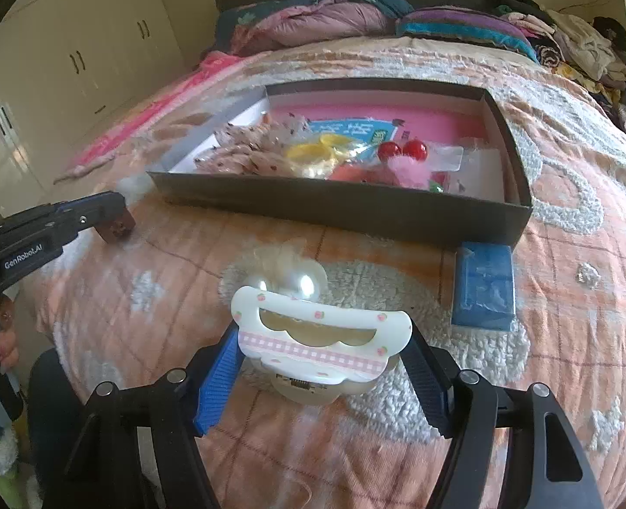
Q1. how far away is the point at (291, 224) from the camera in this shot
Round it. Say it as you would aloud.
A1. eighteen centimetres

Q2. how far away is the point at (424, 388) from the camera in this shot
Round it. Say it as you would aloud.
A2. eight centimetres

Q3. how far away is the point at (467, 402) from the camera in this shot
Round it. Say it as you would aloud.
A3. six centimetres

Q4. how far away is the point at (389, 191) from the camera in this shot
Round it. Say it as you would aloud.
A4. twelve centimetres

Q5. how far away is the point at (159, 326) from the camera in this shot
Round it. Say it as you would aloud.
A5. sixteen centimetres

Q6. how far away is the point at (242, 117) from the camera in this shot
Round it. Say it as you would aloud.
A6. thirty-one centimetres

